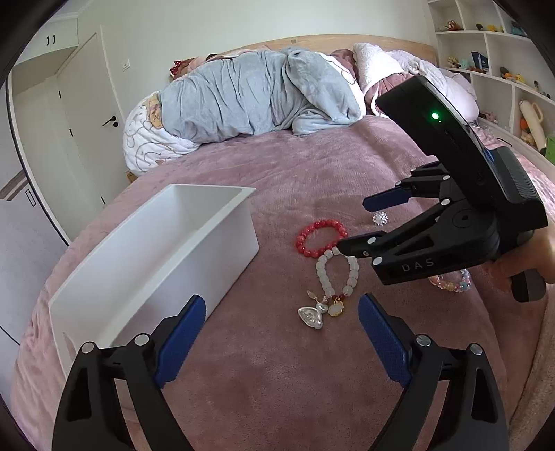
> is the spot at pixel x=165, y=299 more distant from the lens than the spot at pixel x=406, y=279
Yep.
> does the spot at pixel x=394, y=130 sit closer to the lens than the spot at pixel x=204, y=85 does
Yep.
> In terms of depth, which comes first from the camera: the spot at pixel x=451, y=312 or the spot at pixel x=225, y=71?
The spot at pixel x=451, y=312 is nearer.
> is the camera less than 7 cm away from the spot at pixel x=257, y=413
Nope.
> Give me the direct distance from the spot at pixel x=165, y=299 to the spot at pixel x=394, y=130. Give it in cm.
They're about 65.8 cm apart.
> Please give distance of the spot at pixel x=204, y=85 from the spot at pixel x=257, y=413. Give it in cm.
Around 101.8 cm, point to point.
